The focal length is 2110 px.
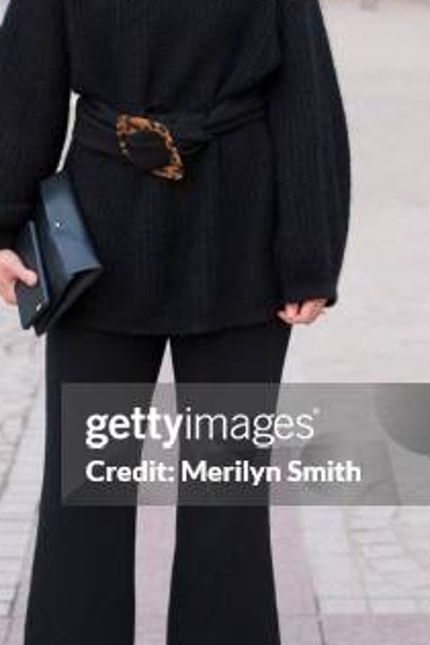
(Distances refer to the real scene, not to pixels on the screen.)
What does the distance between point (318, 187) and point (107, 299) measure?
41 centimetres

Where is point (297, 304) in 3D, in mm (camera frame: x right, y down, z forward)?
(142, -32, 3622)

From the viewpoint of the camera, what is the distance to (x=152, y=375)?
3773 mm

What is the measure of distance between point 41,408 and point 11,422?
22 centimetres

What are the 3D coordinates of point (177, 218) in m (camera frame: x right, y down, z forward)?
(-0.06, -0.18, 3.60)

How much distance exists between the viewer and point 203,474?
3712 mm

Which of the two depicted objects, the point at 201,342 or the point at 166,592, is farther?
the point at 166,592

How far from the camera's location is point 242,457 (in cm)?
371

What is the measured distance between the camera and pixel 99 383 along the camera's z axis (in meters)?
3.71

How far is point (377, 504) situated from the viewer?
570cm

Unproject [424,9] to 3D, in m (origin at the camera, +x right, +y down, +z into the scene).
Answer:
(4.33, -6.46, 43.53)

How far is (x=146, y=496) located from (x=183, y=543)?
1.88 meters

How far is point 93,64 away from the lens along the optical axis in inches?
142

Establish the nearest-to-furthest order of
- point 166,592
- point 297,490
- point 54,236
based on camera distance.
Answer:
point 54,236, point 166,592, point 297,490

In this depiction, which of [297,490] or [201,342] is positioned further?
[297,490]

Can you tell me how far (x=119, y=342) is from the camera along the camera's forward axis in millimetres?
3693

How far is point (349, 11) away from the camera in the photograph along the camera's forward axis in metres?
43.6

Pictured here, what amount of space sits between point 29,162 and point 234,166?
38 cm

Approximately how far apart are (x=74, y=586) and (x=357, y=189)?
849cm

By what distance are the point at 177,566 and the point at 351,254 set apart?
19.9 feet

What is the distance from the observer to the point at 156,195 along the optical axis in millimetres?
3573

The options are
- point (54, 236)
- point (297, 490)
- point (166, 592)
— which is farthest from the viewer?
point (297, 490)

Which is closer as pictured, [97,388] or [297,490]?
[97,388]
